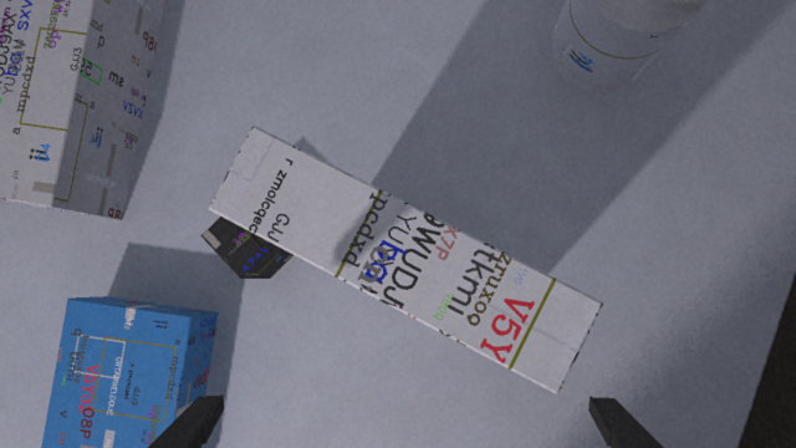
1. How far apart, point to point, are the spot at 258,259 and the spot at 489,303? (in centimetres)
20
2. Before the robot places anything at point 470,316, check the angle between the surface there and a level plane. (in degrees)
0
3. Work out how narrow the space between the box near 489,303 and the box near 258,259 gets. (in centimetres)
3
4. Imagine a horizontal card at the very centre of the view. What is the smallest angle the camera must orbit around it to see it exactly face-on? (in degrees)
7
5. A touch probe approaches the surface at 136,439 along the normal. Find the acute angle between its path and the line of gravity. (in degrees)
0
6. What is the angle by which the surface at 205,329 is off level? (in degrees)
90
